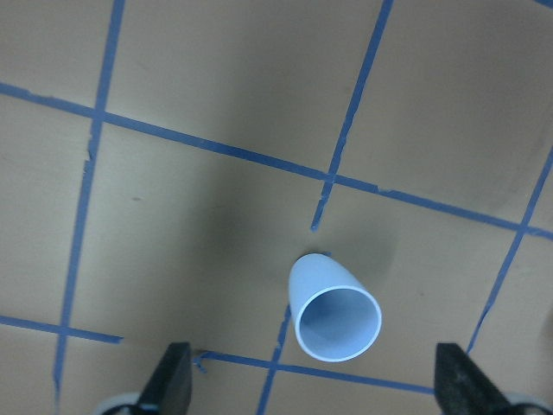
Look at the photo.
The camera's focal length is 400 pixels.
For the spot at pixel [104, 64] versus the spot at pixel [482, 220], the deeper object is the spot at pixel [482, 220].
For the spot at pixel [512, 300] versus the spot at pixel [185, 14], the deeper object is the spot at pixel [512, 300].
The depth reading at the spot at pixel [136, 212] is 423 millimeters.
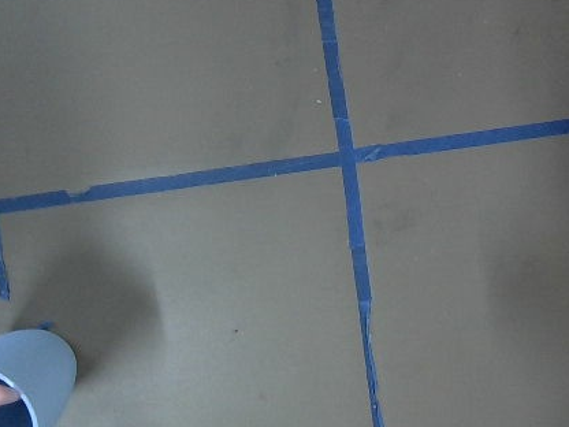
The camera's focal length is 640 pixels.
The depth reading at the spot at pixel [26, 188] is 448 millimeters.
